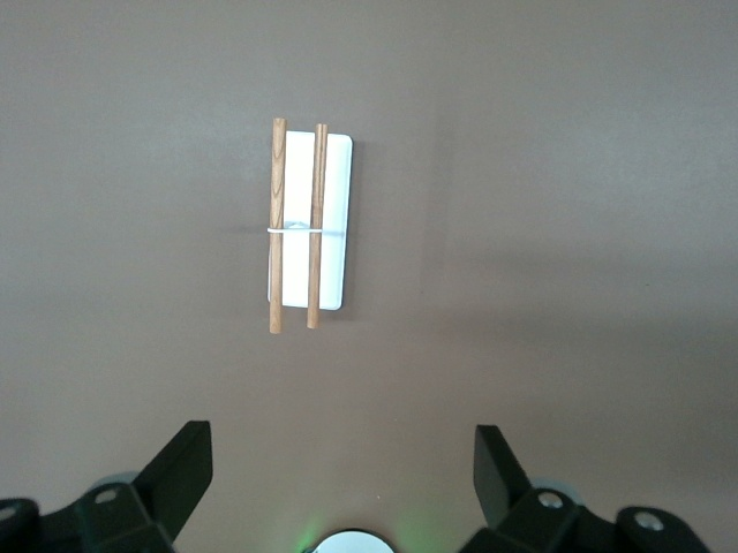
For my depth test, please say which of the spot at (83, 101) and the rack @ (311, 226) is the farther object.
the spot at (83, 101)
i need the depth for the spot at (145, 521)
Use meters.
0.092 m
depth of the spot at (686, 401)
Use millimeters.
644 mm
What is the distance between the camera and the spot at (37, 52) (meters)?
0.593 m
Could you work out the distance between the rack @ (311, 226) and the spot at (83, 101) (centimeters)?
37.8 cm
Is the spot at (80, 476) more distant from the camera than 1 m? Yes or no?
no
